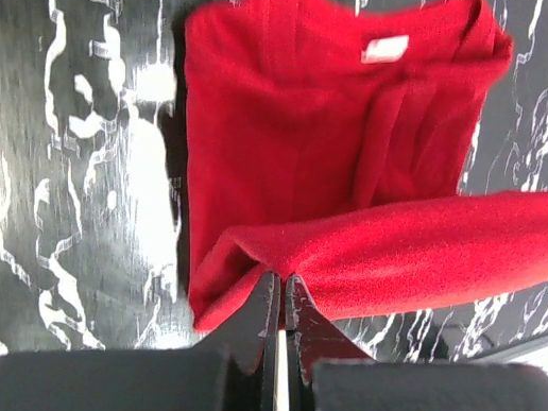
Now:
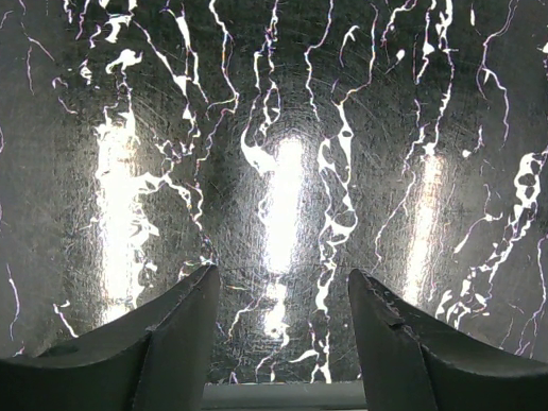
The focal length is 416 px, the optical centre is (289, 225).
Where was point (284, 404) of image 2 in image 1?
out of view
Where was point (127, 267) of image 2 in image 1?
out of view
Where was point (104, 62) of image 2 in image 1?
out of view
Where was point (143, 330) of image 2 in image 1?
on the gripper
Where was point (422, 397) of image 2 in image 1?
on the gripper
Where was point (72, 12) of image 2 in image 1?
out of view
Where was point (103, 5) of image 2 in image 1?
out of view
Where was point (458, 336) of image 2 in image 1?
on the gripper
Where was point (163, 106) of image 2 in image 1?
out of view
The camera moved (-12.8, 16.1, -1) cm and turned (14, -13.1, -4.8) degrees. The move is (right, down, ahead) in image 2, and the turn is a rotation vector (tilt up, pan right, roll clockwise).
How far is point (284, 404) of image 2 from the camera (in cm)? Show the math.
Same point in image 1: out of view, so can't triangulate
Estimated depth ≈ 33.9 cm
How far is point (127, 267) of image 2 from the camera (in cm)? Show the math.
Same point in image 1: out of view, so can't triangulate
Estimated depth ≈ 28.4 cm
